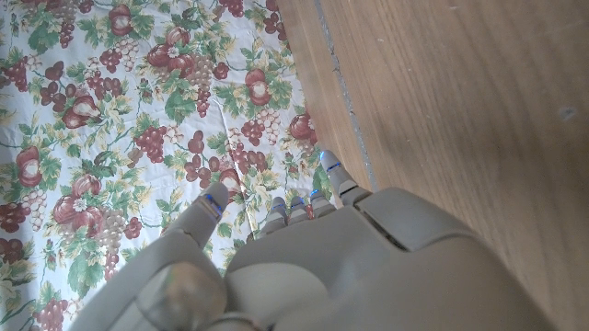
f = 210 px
1. What's the range from the camera to the spot at (155, 195)? Give it in mm. Return JSON.
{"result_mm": 494}
2. How far is it from the spot at (509, 199) over to the spot at (126, 83)? Give it in mm. Return JSON.
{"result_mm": 722}
3. Estimate the distance that separates the spot at (47, 105) and the spot at (297, 85). Give it in mm. Return JSON.
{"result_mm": 638}
4. How far away from the viewer does the spot at (126, 83) sit? Give it in mm. Return JSON.
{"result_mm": 535}
5. Of the spot at (419, 113) and the spot at (297, 85), which lies nearer to the camera? Return JSON.
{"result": "spot at (419, 113)"}
6. Which is the far one, the spot at (509, 199) or the spot at (47, 105)? Return JSON.
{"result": "spot at (47, 105)"}
7. distance the spot at (396, 144) and the spot at (155, 195)
Give it in mm. Return JSON.
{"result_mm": 525}
